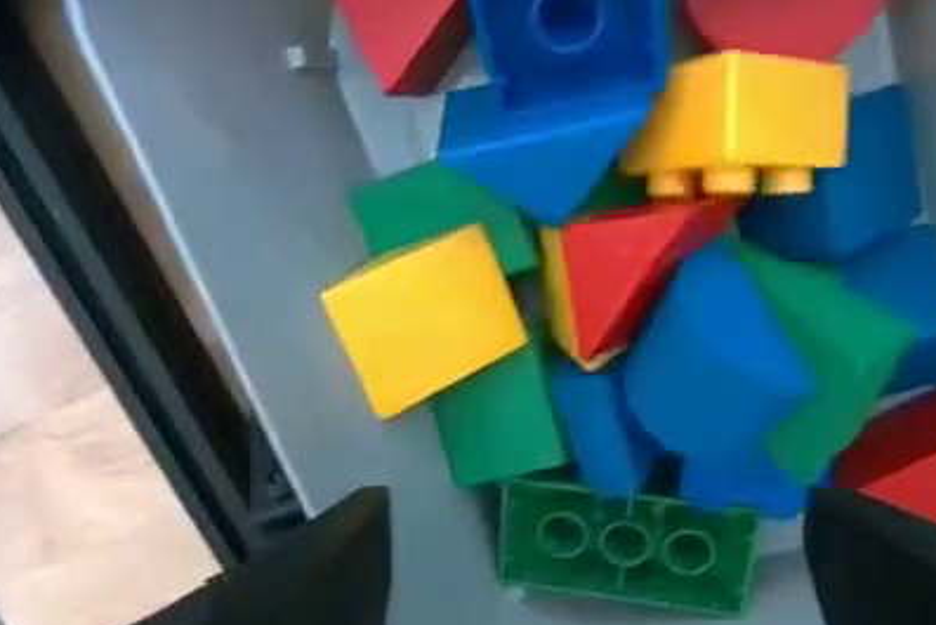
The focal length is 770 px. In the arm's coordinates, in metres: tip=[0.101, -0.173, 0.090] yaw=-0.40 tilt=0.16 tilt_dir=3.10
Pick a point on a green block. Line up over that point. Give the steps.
Green block: at (647, 550)
Going straight down, the gripper lands at: (611, 366)
Gap right in the picture ≈ 0.010 m
Gap up in the picture ≈ -0.048 m
Picture right, in the arm's axes = (cos(yaw), sin(yaw)) = (cos(-0.40), sin(-0.40)) = (0.921, -0.389)
Picture up, in the arm's axes = (-sin(yaw), cos(yaw)) = (0.389, 0.921)
Move = gap right * picture right + gap up * picture up = 0.010 * (0.921, -0.389) + (-0.048) * (0.389, 0.921) = (-0.009, -0.048) m
Goal = tip + move = (0.101, -0.173) + (-0.009, -0.048) = (0.092, -0.221) m
Length of the move = sqrt((-0.009)^2 + (-0.048)^2) = 0.049 m
Lined up before the move (within 0.02 m)? 0.049 >= 0.02, so no
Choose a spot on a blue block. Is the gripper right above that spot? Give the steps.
Blue block: at (715, 373)
Going straight down, the gripper lands at: (611, 366)
Gap right in the picture ≈ 0.021 m
Gap up in the picture ≈ 0.005 m
Picture right, in the arm's axes = (cos(yaw), sin(yaw)) = (cos(-0.40), sin(-0.40)) = (0.921, -0.389)
Picture up, in the arm's axes = (-sin(yaw), cos(yaw)) = (0.389, 0.921)
Move = gap right * picture right + gap up * picture up = 0.021 * (0.921, -0.389) + 0.005 * (0.389, 0.921) = (0.021, -0.004) m
Goal = tip + move = (0.101, -0.173) + (0.021, -0.004) = (0.122, -0.177) m
Length of the move = sqrt(0.021^2 + (-0.004)^2) = 0.021 m
Lined up (within 0.02 m)? 0.021 >= 0.02, so no
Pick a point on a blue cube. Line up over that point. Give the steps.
Blue cube: at (899, 274)
Going straight down, the gripper lands at: (611, 366)
Gap right in the picture ≈ 0.063 m
Gap up in the picture ≈ 0.018 m
Picture right, in the arm's axes = (cos(yaw), sin(yaw)) = (cos(-0.40), sin(-0.40)) = (0.921, -0.389)
Picture up, in the arm's axes = (-sin(yaw), cos(yaw)) = (0.389, 0.921)
Move = gap right * picture right + gap up * picture up = 0.063 * (0.921, -0.389) + 0.018 * (0.389, 0.921) = (0.065, -0.008) m
Goal = tip + move = (0.101, -0.173) + (0.065, -0.008) = (0.166, -0.181) m
Length of the move = sqrt(0.065^2 + (-0.008)^2) = 0.065 m
Lined up before the move (within 0.02 m)? 0.065 >= 0.02, so no
